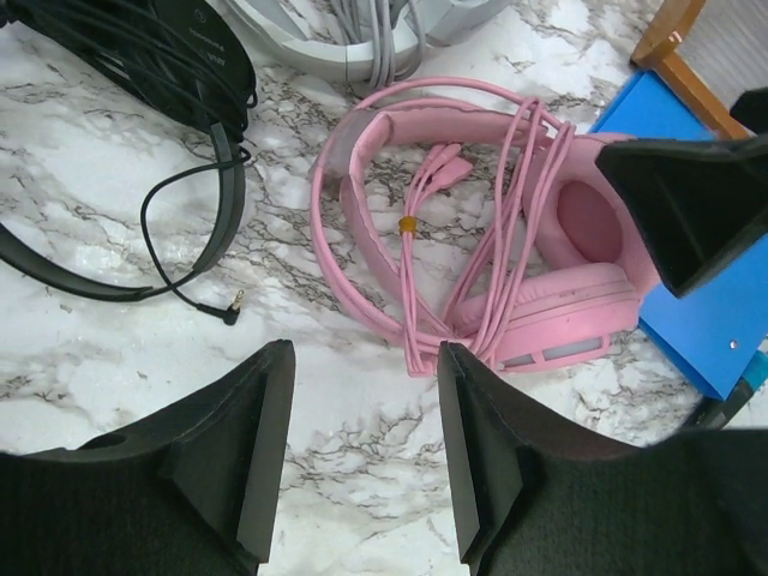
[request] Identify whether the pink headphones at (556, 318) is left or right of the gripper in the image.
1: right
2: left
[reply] 1
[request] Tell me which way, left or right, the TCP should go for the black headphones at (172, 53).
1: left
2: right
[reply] 1
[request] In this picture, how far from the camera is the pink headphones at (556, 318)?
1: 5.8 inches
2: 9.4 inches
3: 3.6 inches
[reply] 2
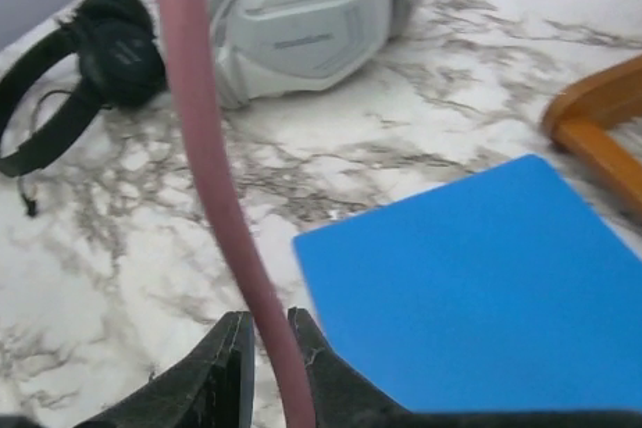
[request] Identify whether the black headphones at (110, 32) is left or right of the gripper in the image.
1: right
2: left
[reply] 2
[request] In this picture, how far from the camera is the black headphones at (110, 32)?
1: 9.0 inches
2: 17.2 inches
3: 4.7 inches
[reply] 2
